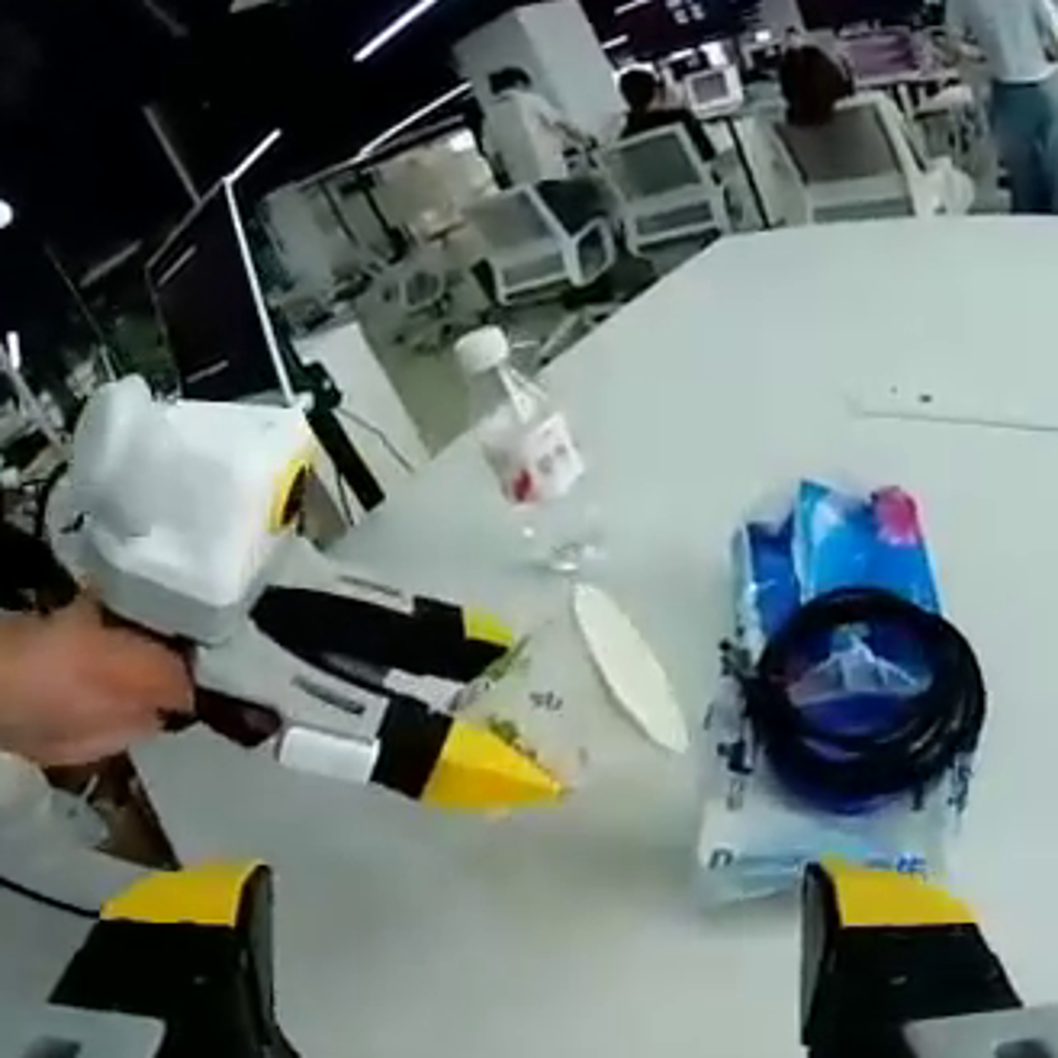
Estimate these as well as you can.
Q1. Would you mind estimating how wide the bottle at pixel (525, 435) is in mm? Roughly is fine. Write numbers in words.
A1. fifty-one millimetres

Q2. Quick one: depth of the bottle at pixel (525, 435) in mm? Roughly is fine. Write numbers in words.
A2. four hundred eighteen millimetres

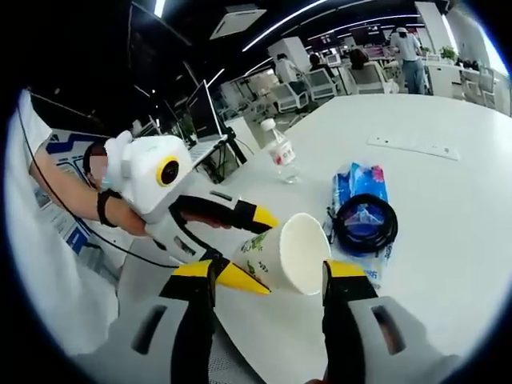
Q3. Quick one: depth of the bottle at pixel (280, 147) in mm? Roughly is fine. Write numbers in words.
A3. three hundred eighty-eight millimetres

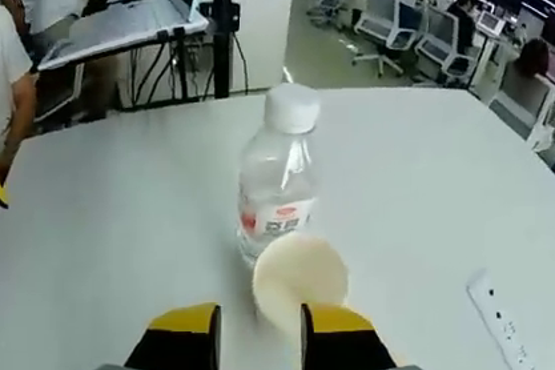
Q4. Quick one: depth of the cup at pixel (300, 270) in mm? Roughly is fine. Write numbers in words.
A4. one hundred ninety-eight millimetres

